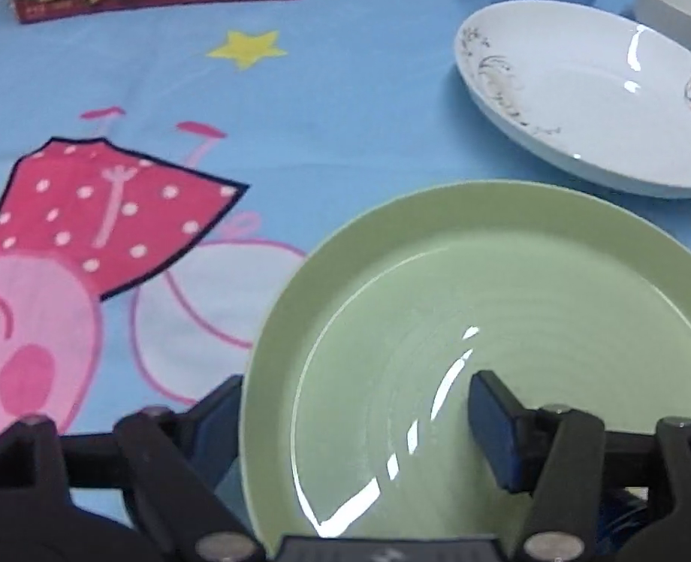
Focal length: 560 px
Tell me how far into the scene the spot at pixel x=49, y=405 sits, measured from the camera.
[A] 8.2cm [B] 17.2cm
-> [B] 17.2cm
Depth reading at the spot at pixel x=76, y=55?
[A] 138.2cm [B] 84.1cm [C] 51.1cm [D] 31.1cm
-> [D] 31.1cm
Where along the depth axis is the spot at pixel x=426, y=561, counting from the camera?
[A] 9.8cm [B] 6.1cm [C] 3.8cm
-> [B] 6.1cm
Which of the spot at pixel x=83, y=92 and the spot at pixel x=189, y=336 is the camera farther from?
[A] the spot at pixel x=189, y=336 [B] the spot at pixel x=83, y=92
-> [B] the spot at pixel x=83, y=92
Find the distance between the spot at pixel x=579, y=246 and the camera.
[A] 18.1cm [B] 11.0cm
-> [A] 18.1cm
Give me the range from the camera to the spot at pixel x=433, y=39.
[A] 47.5cm [B] 32.5cm
-> [B] 32.5cm
